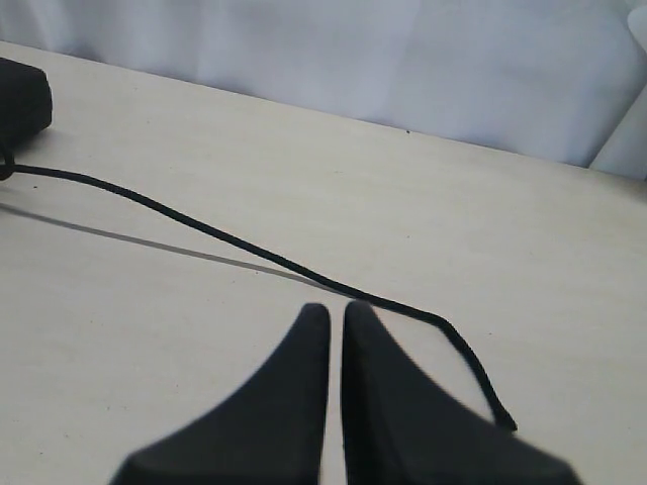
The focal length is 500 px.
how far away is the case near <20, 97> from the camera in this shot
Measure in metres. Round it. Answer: The depth is 0.45 m.
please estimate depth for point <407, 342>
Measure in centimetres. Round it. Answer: Depth: 38 cm.
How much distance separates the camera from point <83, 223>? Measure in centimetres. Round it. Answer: Approximately 41 cm.
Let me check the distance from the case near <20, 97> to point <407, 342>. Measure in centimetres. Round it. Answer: Somewhere around 39 cm.
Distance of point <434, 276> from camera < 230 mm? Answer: no
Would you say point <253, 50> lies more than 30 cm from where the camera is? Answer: yes
